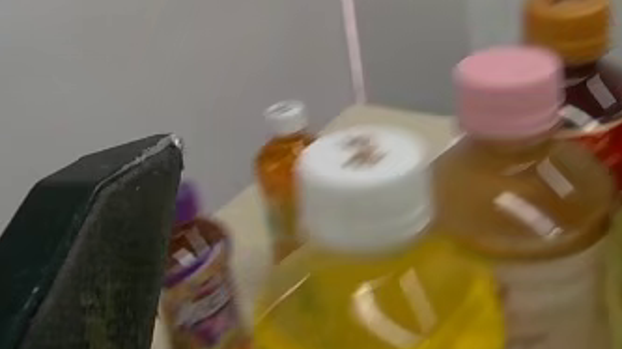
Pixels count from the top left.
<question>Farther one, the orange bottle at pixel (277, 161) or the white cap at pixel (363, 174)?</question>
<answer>orange bottle</answer>
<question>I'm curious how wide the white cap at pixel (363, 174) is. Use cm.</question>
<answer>3.1</answer>
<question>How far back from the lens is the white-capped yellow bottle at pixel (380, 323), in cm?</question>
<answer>17.1</answer>
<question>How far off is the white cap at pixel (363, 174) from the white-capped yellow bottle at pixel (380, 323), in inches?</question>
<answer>1.4</answer>
